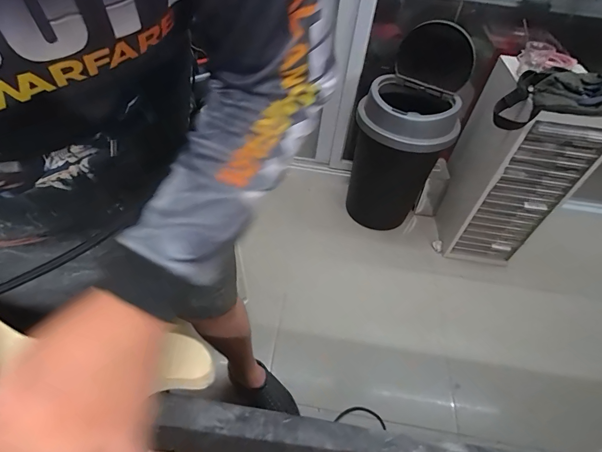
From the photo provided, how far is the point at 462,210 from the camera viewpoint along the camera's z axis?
1.475 metres

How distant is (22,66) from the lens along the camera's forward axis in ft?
0.576

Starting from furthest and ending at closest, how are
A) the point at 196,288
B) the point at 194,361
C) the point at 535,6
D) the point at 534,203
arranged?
the point at 535,6, the point at 534,203, the point at 196,288, the point at 194,361

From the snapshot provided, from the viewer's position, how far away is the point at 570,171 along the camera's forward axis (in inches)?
47.14

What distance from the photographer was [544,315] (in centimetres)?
142.0

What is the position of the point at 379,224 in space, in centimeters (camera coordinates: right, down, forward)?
(36.4, -0.6, 160.7)

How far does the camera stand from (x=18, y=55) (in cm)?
17.0

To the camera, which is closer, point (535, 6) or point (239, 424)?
point (239, 424)

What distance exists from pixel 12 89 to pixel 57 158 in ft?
0.302

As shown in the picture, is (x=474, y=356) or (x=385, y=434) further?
(x=474, y=356)

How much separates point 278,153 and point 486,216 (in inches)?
51.54

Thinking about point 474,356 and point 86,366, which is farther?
point 474,356

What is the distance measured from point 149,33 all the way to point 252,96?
9.2cm

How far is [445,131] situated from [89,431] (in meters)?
1.263

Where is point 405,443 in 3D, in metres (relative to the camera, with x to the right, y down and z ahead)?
(0.109, 0.227, 0.362)

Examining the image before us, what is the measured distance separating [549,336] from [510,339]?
0.458ft

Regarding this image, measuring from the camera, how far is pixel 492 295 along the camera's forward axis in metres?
1.512

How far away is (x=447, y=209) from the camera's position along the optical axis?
1.618 m

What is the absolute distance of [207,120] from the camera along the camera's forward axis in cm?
30.2

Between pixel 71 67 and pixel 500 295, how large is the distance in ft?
5.556

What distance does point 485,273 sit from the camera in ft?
5.115

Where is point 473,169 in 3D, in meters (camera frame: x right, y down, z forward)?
(0.691, -0.224, 1.395)

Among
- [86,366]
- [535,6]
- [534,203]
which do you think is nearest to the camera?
[86,366]
